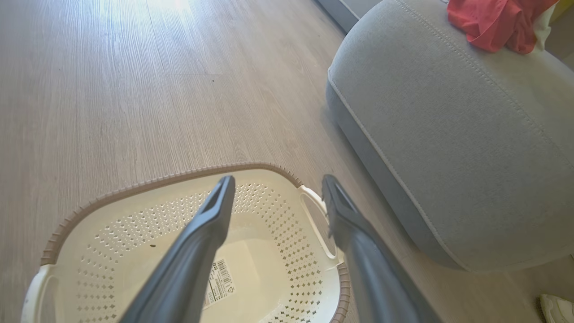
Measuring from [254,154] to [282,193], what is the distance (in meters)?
0.194

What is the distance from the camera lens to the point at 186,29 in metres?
0.693

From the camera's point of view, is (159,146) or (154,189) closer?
(154,189)

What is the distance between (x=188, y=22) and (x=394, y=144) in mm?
736

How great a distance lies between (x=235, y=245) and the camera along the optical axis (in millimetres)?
381

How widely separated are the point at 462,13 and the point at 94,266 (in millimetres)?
661

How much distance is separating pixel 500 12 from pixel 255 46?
2.130 feet

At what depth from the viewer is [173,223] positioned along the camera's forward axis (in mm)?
332

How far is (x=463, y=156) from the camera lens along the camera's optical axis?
35.6 cm

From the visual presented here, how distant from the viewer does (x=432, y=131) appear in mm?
389

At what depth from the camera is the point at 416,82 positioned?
0.399 metres

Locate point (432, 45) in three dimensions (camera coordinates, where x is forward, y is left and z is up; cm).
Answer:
(37.8, -26.1, 19.3)

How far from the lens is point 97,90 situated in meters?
0.472

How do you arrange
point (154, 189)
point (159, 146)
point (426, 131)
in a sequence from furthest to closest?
point (159, 146) > point (426, 131) > point (154, 189)

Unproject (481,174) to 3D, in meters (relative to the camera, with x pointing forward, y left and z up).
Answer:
(0.337, -0.313, -0.032)

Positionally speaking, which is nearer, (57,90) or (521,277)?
(57,90)

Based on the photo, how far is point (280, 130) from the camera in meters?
0.588

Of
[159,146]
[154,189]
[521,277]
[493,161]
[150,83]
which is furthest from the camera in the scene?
[521,277]

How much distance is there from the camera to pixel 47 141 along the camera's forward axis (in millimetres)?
383

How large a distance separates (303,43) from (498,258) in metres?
0.876

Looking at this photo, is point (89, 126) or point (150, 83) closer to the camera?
point (89, 126)

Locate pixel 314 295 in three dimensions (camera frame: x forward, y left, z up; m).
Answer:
(0.303, -0.041, -0.198)

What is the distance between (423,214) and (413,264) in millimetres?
157
